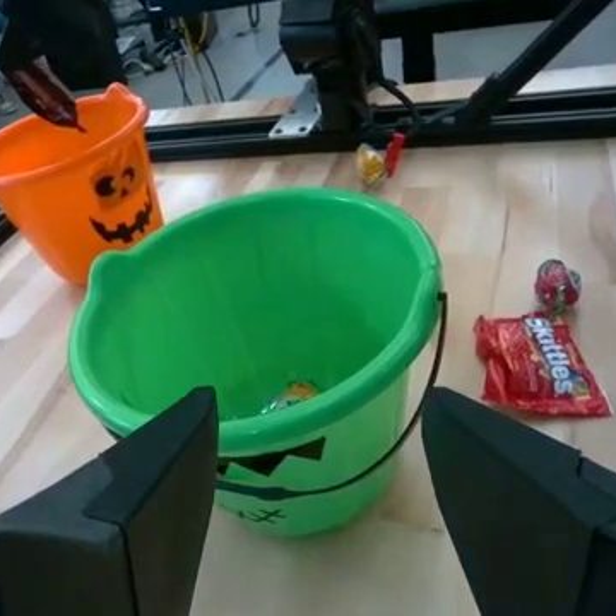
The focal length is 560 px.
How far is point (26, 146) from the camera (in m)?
0.535
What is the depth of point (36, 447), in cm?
38.8
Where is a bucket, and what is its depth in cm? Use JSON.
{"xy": [67, 178], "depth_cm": 43.0}
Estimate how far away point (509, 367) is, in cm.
32.8
